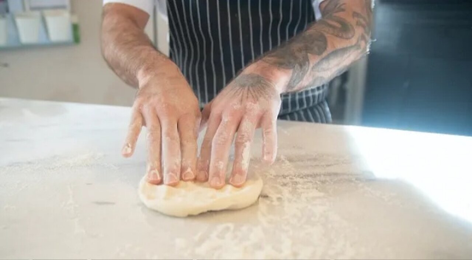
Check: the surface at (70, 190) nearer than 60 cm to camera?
No.
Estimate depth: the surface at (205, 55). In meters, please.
1.715
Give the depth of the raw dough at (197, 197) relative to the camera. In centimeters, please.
120.0
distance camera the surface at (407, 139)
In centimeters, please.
148.7
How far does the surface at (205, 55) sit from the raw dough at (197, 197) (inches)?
22.9
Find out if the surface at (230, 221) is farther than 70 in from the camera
No.
